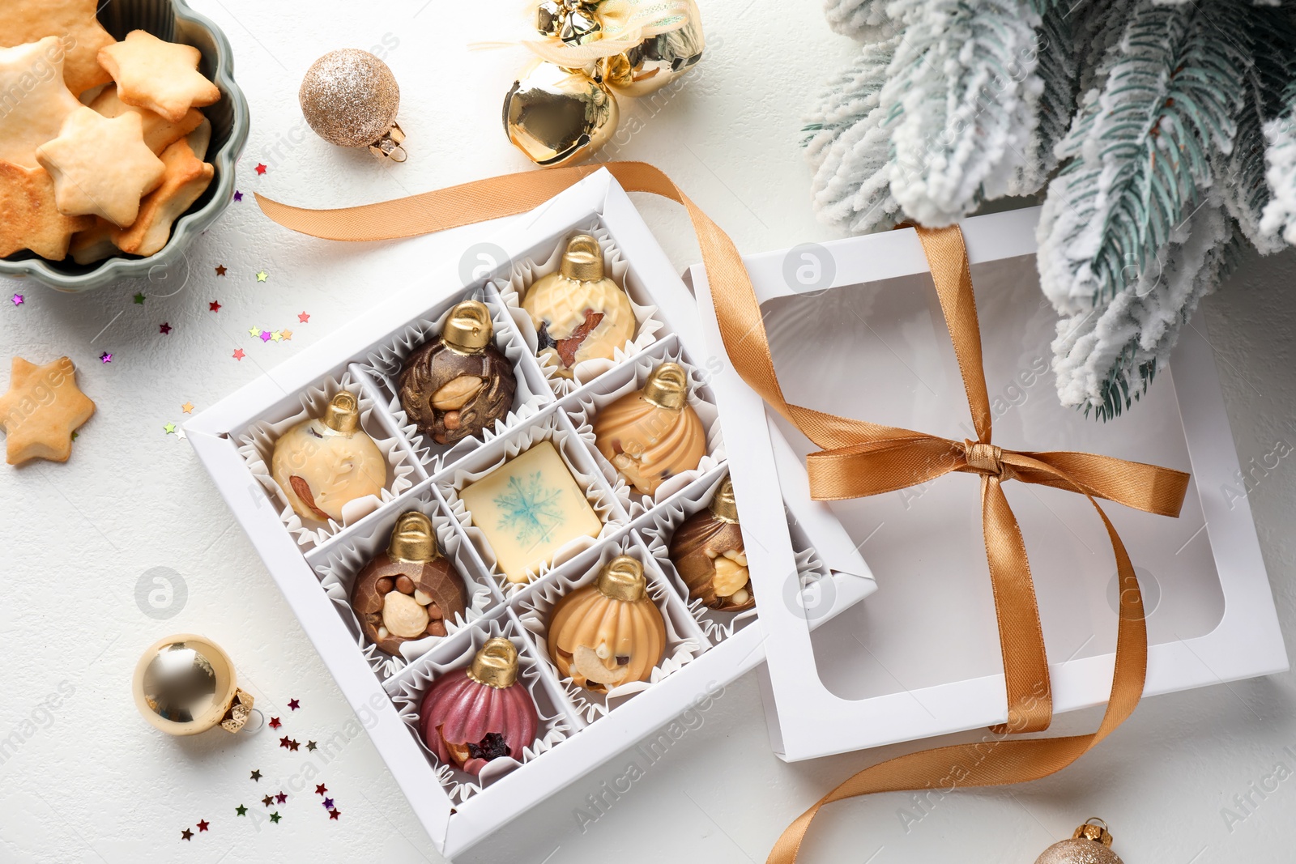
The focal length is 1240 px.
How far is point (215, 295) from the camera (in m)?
0.397
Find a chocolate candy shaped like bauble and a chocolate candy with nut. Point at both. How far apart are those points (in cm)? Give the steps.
Chocolate candy shaped like bauble: pixel (580, 308), depth ≈ 36.6 cm
Chocolate candy with nut: pixel (407, 589), depth ≈ 36.0 cm
Difference across the image ≈ 9.5 cm
Depth difference = 36.6 − 36.0 = 0.6 cm
Total distance = √(difference across the image² + depth difference²) = √(9.5² + 0.6²) = 9.5 cm
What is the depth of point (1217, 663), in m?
0.362
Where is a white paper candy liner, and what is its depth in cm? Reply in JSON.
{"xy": [578, 470], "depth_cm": 37.9}
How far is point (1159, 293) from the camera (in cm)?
31.2
